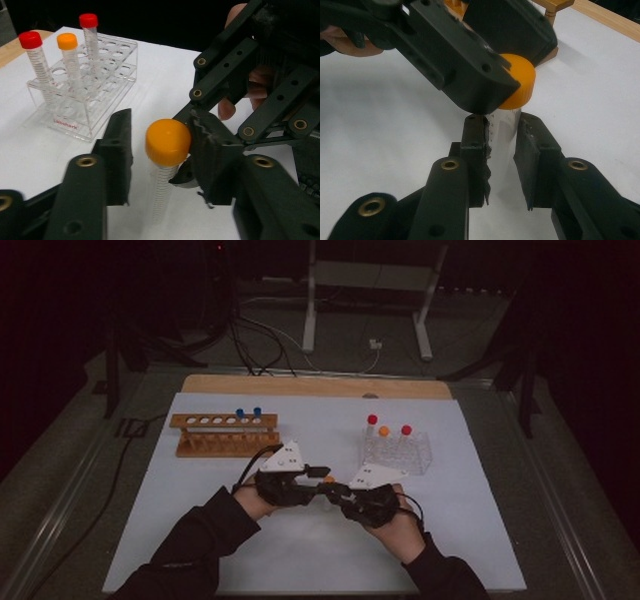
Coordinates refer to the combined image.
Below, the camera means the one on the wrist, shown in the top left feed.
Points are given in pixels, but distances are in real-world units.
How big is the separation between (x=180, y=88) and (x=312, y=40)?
0.267 m

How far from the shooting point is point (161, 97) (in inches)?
14.22

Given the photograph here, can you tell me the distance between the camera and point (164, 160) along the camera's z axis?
0.319 ft

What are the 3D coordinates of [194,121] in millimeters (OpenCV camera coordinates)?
(15, 1, 101)

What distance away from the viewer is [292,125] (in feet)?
0.359

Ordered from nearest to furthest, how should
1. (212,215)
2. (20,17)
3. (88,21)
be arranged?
(212,215) < (88,21) < (20,17)

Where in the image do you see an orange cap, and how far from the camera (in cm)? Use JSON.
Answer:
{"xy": [168, 141], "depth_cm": 9.8}

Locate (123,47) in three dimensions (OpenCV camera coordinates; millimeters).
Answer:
(-57, -112, 333)

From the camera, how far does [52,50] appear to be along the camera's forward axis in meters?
0.439

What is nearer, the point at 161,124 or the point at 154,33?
the point at 161,124

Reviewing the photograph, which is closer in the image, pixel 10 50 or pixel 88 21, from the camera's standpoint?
pixel 88 21

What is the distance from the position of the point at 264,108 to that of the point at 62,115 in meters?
0.241

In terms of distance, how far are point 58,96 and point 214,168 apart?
0.237 metres

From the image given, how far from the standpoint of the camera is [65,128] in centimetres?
28.5

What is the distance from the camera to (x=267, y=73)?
160mm

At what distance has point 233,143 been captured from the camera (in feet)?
0.228

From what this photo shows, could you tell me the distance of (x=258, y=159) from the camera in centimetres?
7.0

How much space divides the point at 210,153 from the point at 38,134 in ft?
0.902
